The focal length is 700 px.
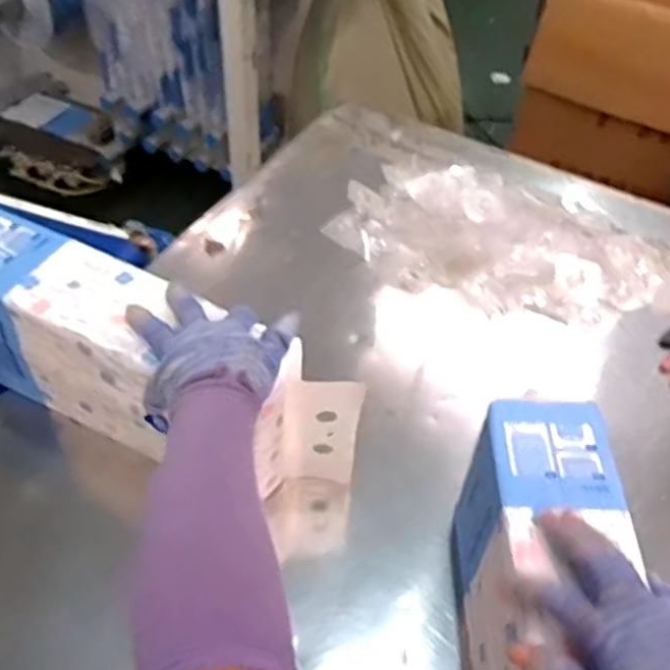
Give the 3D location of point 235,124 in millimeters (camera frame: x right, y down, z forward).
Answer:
(-221, -467, 1581)

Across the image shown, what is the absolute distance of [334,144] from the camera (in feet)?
3.402

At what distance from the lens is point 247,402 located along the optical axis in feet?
1.493

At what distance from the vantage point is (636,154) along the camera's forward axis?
1.283 meters

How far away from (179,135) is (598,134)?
1.002m

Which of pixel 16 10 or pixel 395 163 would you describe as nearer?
pixel 395 163

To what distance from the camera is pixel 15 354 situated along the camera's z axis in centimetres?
65.1

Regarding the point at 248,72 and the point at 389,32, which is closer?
the point at 248,72

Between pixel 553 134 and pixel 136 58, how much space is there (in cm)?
101.1

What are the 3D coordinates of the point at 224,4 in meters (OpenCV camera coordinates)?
(-0.217, -0.648, 1.403)

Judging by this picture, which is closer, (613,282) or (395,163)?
(613,282)

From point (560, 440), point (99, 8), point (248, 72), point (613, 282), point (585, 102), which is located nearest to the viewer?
point (560, 440)

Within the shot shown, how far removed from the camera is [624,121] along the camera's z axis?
1232 millimetres

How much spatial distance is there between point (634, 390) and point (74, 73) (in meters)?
1.950

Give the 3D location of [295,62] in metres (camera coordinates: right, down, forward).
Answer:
(-0.098, -0.674, 1.768)

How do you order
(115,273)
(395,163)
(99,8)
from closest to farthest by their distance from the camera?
(115,273)
(395,163)
(99,8)

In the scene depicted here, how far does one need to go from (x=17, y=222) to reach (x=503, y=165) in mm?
669

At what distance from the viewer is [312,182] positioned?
0.975 meters

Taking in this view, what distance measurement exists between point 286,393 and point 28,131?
5.761ft

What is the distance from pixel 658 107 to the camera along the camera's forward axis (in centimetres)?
120.8

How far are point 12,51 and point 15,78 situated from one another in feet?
0.244

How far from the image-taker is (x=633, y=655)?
1.270ft

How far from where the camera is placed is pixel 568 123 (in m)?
1.319
